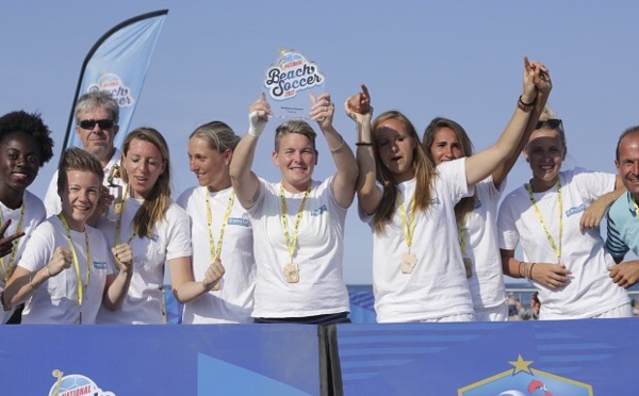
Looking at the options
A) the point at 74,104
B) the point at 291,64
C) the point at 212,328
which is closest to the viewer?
the point at 212,328

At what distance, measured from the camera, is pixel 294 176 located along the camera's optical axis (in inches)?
455

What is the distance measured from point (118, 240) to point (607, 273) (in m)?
3.34

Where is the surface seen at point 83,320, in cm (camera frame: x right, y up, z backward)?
(-149, -78, -1106)

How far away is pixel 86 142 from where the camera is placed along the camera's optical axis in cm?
1333

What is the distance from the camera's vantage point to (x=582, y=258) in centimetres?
1173

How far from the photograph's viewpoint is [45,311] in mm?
10812

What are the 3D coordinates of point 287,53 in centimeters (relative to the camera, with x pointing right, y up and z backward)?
(-21, 94, -1134)

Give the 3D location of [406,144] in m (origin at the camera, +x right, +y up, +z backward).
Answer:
(0.57, 0.35, -11.50)

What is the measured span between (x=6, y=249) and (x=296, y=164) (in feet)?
7.13

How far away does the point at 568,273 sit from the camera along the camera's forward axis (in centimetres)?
1165

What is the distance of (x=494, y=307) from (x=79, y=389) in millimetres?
3371

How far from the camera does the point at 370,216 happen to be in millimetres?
11461

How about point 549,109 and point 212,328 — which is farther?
point 549,109

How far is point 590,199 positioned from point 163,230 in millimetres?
2988

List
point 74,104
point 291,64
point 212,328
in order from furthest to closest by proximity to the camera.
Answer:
point 74,104 → point 291,64 → point 212,328

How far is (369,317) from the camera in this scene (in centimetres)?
2678

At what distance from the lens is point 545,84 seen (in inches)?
435

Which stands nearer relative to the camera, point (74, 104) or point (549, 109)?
point (549, 109)

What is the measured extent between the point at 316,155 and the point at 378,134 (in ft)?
1.58

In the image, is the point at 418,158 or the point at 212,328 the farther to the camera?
the point at 418,158

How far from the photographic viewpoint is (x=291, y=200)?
38.2 feet

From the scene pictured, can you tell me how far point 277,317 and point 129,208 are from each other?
184cm
